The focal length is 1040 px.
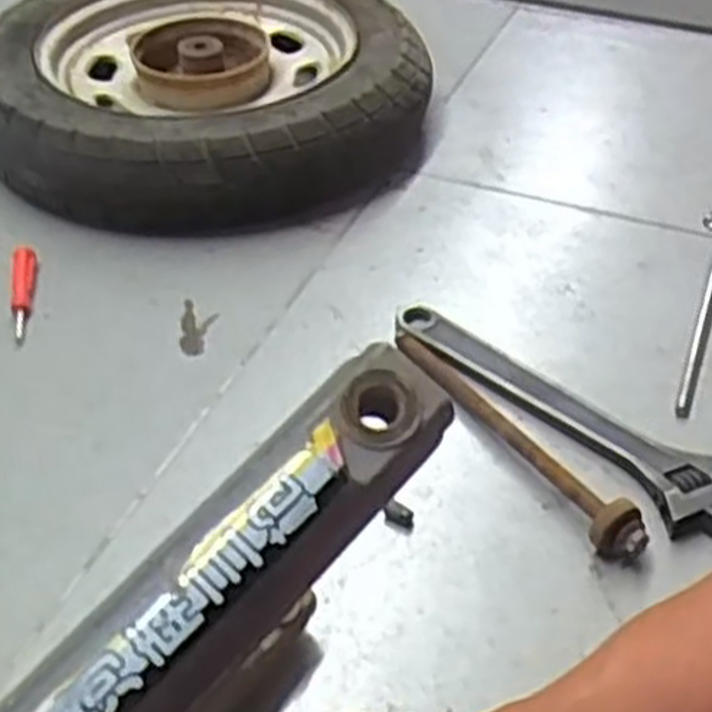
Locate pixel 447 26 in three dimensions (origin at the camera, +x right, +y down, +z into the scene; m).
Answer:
(0.098, -0.356, 1.107)

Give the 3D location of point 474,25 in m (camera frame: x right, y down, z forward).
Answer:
(0.131, -0.366, 1.131)

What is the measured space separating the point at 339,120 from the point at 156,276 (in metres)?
0.188

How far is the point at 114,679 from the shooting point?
0.277m

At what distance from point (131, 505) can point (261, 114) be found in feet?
1.137

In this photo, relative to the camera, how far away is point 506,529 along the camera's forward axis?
1.974ft

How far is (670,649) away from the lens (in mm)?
305

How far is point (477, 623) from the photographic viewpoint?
56.0 cm

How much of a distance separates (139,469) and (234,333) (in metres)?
0.130

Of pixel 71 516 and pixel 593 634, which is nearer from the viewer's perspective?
pixel 593 634

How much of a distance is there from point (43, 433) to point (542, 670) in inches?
13.40

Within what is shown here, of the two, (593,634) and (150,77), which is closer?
(593,634)

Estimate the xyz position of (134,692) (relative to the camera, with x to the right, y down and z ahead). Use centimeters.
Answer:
(-5.5, 8.5, 27.7)

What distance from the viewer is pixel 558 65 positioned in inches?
41.91

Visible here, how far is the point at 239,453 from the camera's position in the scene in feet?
2.194

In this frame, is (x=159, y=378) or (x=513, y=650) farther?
(x=159, y=378)

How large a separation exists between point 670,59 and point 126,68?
55.3cm

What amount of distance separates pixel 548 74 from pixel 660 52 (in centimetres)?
13.7

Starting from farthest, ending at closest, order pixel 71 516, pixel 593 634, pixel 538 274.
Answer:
pixel 538 274, pixel 71 516, pixel 593 634

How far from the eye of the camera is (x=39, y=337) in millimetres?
757

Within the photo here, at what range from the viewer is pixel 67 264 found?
81.5 cm

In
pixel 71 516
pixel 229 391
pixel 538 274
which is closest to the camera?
pixel 71 516

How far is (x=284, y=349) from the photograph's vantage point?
2.404 ft
